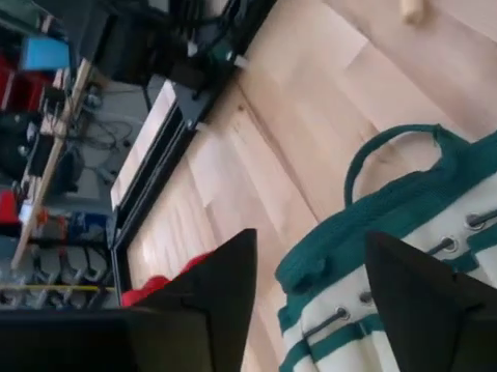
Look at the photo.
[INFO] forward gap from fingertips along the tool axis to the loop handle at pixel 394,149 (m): 0.155
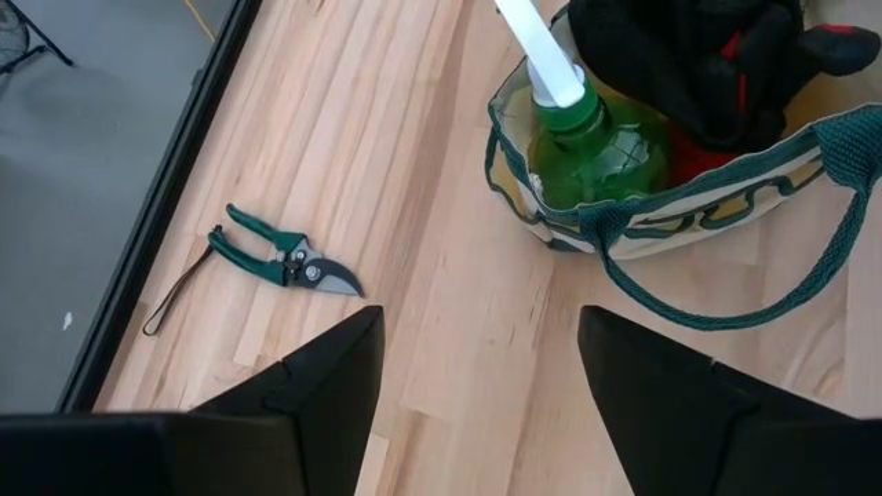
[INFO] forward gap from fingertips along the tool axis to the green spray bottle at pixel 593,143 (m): 0.154
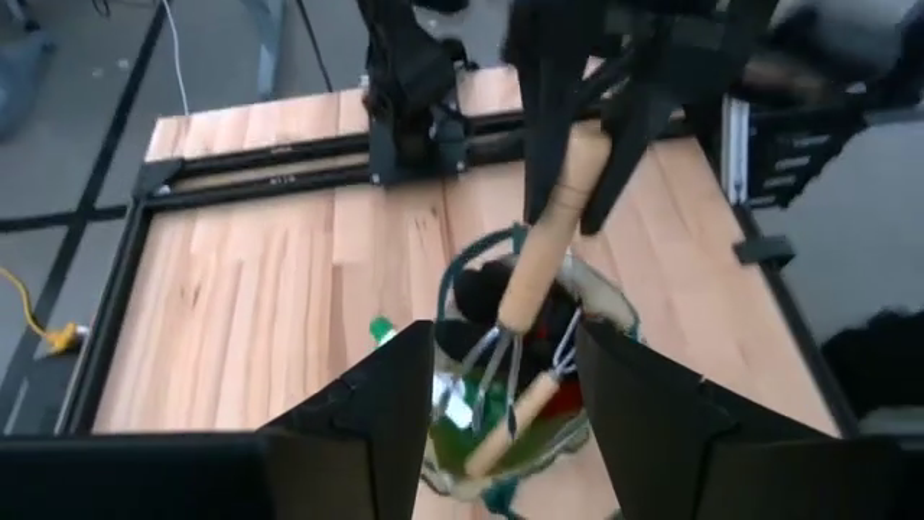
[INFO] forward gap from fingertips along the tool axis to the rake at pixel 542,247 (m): 0.084
